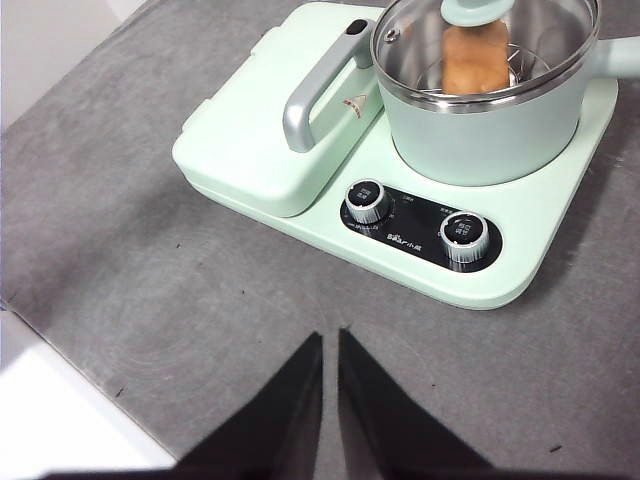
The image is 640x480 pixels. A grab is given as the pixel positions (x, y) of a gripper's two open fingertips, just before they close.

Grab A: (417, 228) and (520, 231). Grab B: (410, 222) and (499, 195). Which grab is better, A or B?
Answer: A

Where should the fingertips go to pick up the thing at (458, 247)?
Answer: [[427, 242], [505, 237]]

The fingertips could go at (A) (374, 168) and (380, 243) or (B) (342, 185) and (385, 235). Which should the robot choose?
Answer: B

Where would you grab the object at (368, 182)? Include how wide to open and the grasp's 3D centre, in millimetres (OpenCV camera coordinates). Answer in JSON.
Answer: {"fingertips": [[358, 177], [381, 235]], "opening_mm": 68, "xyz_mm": [35, -28, 383]}

